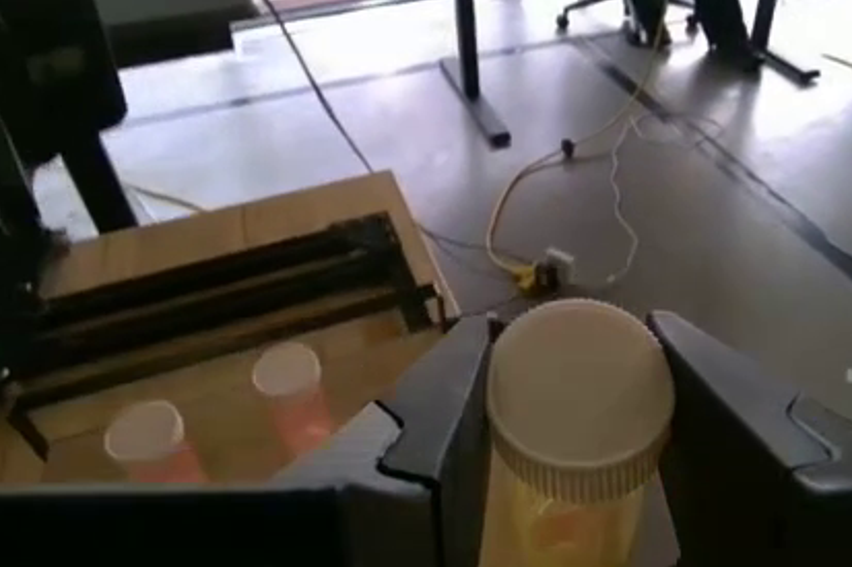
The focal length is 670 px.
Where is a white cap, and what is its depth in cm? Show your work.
Position in the image: (580, 384)
Edge pixels: (580, 299), (580, 502)
Size in the image = 502 − 299 = 203 px
True size ≈ 2.7 cm
Distance = focal length × true size ÷ size in the image = 670 × 2.7 ÷ 203 = 8.9 cm
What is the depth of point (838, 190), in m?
2.161
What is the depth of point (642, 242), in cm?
198.6
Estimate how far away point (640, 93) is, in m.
2.704
